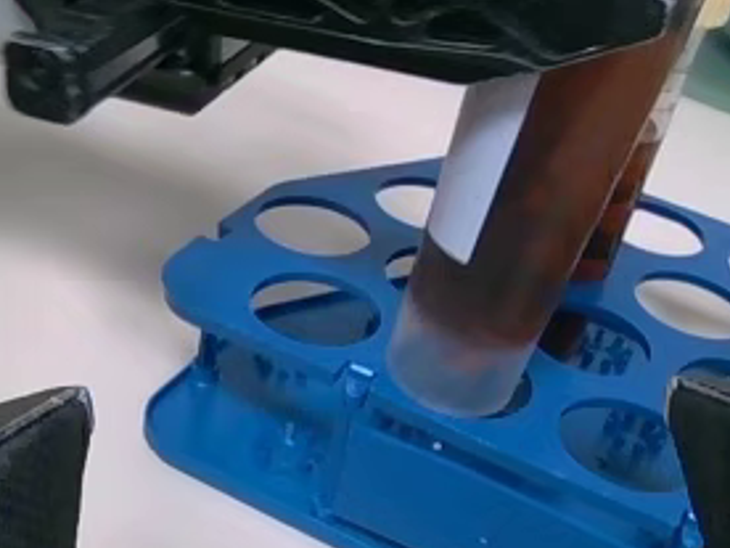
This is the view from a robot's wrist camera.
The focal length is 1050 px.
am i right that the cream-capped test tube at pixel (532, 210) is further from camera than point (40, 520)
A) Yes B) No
A

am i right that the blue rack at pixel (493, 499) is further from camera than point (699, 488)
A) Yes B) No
A

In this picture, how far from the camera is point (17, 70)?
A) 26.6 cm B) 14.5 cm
B

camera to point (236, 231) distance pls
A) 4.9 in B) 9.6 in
B

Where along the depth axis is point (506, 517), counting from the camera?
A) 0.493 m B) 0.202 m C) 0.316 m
B

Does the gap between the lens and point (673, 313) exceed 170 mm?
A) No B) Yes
B

